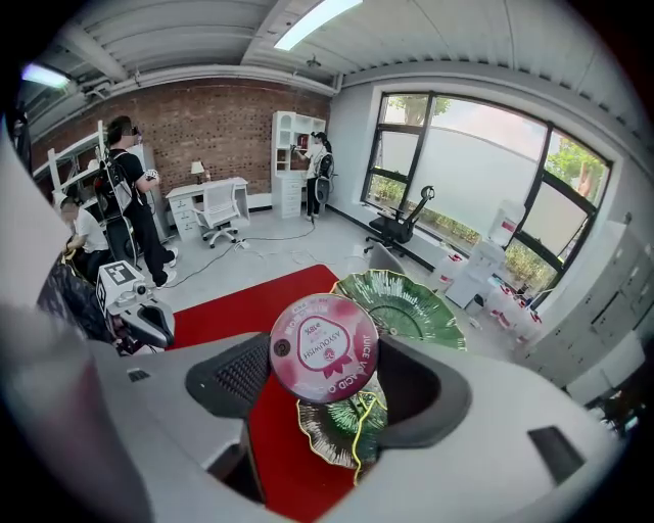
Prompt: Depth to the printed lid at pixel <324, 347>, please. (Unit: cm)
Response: 7.9 centimeters

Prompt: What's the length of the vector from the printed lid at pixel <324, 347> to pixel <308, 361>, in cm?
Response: 1.2 centimeters

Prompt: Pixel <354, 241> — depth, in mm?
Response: 2534 millimeters

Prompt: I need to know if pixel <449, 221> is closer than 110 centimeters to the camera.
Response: nope

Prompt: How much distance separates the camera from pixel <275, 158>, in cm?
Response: 250.1 centimeters

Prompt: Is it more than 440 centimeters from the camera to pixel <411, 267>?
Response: nope

